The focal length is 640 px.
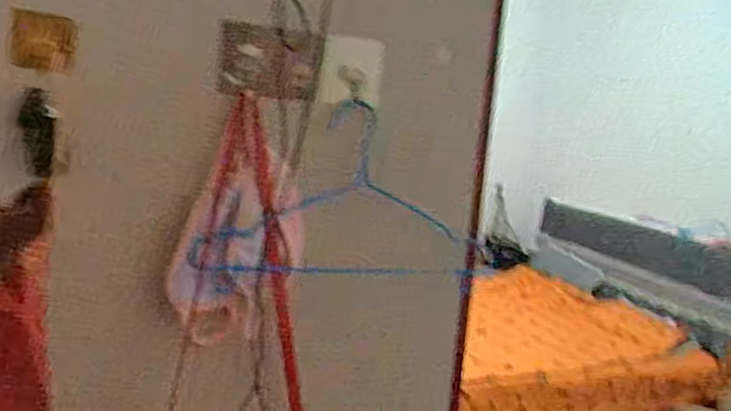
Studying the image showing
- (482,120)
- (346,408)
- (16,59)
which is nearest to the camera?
(16,59)

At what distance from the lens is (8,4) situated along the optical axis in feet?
2.028

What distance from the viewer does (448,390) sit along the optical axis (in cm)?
91.3

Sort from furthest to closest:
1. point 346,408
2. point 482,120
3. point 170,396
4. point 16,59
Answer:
point 346,408 → point 482,120 → point 170,396 → point 16,59

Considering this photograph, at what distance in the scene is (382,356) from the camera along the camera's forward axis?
95.1cm

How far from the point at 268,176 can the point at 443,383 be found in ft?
1.331

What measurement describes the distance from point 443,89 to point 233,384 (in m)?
0.487

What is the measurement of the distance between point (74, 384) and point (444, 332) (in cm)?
47.3

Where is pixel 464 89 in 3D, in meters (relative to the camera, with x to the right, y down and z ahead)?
(0.138, -0.161, 0.884)

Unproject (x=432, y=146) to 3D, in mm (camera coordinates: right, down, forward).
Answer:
(96, -85, 916)

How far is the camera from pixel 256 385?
0.768 metres

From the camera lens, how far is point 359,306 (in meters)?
0.973

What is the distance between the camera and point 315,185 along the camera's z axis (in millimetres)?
751

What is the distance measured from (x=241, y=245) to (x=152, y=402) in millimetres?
195

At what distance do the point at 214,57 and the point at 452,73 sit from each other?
348 mm

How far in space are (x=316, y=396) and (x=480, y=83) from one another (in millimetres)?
541

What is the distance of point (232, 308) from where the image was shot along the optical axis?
0.735 metres

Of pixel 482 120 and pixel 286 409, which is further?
pixel 482 120

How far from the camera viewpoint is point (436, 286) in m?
0.895

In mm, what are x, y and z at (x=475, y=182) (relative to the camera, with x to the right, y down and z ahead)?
(152, -32, 874)

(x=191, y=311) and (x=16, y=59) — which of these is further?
(x=191, y=311)

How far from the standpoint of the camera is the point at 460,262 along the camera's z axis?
876 millimetres

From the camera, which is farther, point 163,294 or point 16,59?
point 163,294
